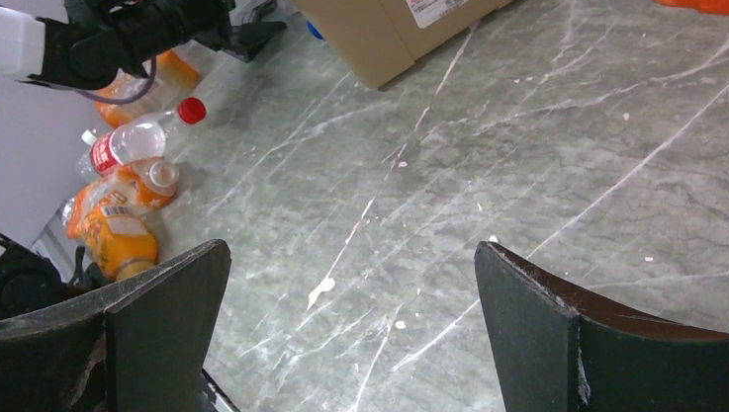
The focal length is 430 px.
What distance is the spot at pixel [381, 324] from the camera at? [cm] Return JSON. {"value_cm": 33.4}
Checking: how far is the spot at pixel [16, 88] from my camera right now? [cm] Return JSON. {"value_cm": 59.4}
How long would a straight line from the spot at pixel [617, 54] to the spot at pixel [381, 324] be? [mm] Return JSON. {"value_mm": 281}
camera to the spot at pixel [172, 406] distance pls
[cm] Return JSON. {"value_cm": 10.9}
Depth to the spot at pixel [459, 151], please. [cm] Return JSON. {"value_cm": 36.5}
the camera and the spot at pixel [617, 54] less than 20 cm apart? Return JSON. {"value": false}
